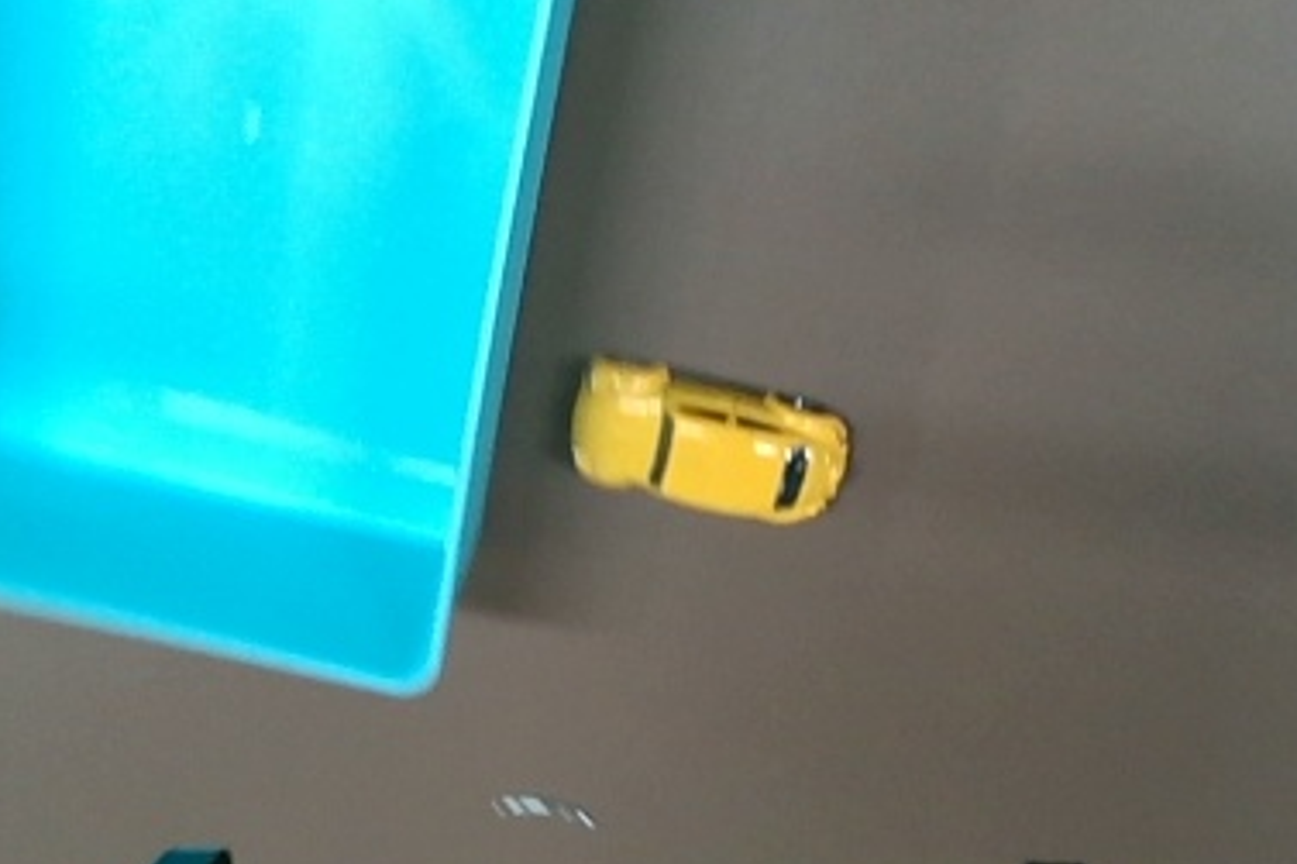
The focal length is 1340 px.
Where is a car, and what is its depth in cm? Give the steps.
Pixel: (710, 449)
Edge pixels: (572, 412), (843, 477)
Span in pixels = √((843 − 572)² + (477 − 412)²) = 279 px
Real span ≈ 10.6 cm
Depth = focal length × real span ÷ span in pixels = 1340 × 10.6 ÷ 279 = 50.9 cm
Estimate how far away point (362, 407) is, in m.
0.533
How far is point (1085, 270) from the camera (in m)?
0.497
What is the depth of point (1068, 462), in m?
0.524
